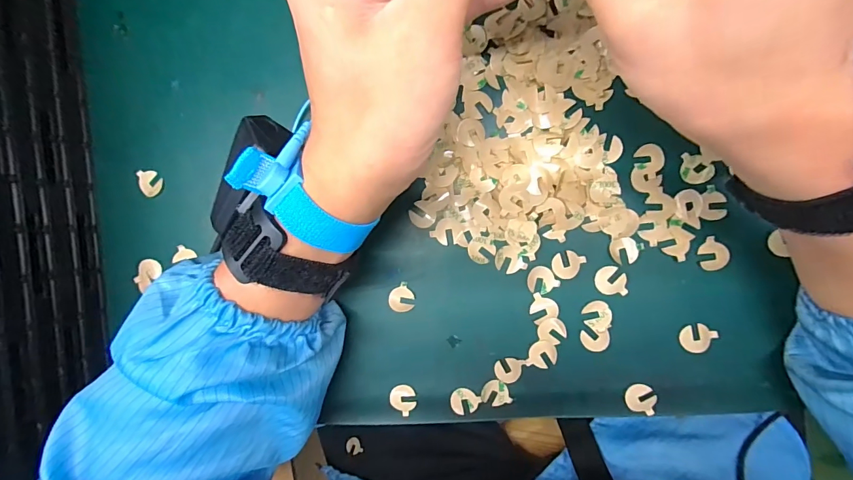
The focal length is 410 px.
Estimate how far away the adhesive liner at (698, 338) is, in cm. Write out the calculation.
Endpoints: (678, 337), (718, 337)
Actual span ≈ 2.4 cm
Span in pixels = 718 - 678 = 40 px
Distance from the camera = focal length * actual span / span in pixels = 410 * 2.4 / 40 = 24.6 cm
